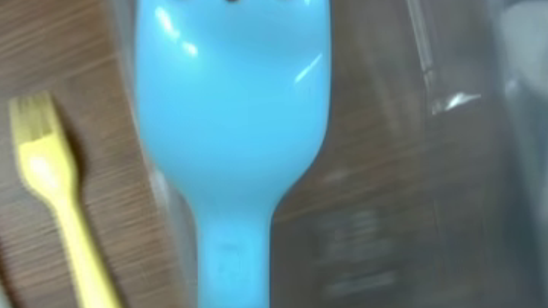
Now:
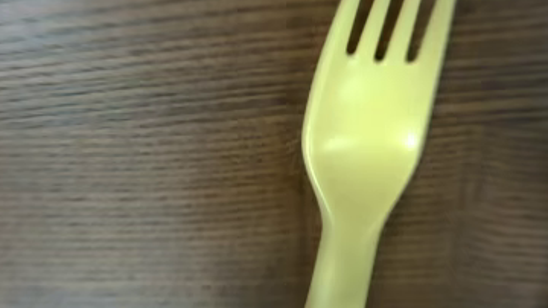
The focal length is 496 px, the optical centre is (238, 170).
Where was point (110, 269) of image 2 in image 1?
[0, 178]
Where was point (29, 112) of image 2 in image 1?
out of view
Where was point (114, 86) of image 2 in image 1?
out of view
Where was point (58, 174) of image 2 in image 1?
out of view
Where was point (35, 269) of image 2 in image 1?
out of view
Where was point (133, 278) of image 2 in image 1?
[12, 179]
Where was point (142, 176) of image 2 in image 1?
[3, 127]
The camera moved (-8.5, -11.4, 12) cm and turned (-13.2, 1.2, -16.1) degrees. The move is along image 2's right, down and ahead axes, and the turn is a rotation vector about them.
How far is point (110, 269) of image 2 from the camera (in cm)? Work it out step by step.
In image 1: (0, 178)
Lens distortion: small
With the camera's turn undone = (0, 178) rotated by (13.2, -1.2, 16.1) degrees = (1, -9)
Parallax in y = -9 - 269 = -278 px
Pixels from centre = -9 - 170 = -179 px
Depth = (focal length * move down - pixels from centre * move ahead) / parallax = (496 * (-11.4) - (-179) * 12) / (-278) = (-5654.4 - (-2148)) / (-278) = -3506.4 / (-278) = 12.6 cm
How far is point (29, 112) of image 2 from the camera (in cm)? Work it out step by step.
In image 1: out of view, so can't triangulate
Depth: about 11.5 cm
